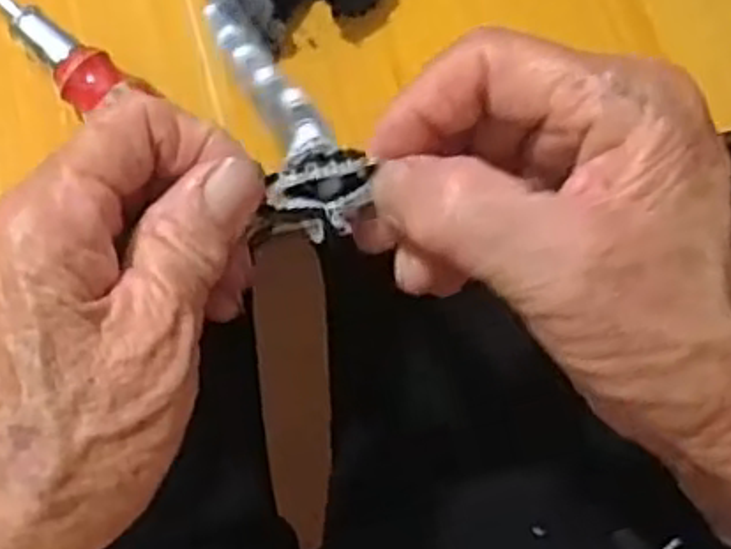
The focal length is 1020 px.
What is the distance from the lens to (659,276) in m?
0.230

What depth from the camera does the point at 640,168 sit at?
240 mm

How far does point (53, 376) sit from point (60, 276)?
0.072 feet

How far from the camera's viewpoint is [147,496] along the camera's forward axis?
0.227 meters

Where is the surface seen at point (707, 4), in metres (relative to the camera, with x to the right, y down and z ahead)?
(0.122, -0.098, 0.384)

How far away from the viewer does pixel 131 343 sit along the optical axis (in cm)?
22.2

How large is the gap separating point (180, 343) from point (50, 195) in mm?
45

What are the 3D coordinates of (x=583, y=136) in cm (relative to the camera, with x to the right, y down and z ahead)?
(5.0, -3.2, 24.5)

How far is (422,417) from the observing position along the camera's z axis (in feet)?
1.358

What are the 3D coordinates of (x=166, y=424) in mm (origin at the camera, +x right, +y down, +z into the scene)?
(-44, 33, 224)

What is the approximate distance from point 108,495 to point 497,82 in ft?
0.436

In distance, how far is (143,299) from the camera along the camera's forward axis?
0.230m

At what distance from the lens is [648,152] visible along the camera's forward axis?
0.788 ft

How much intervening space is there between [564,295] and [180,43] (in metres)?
0.177

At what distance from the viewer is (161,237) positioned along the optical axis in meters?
0.240

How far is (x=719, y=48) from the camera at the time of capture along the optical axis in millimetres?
380
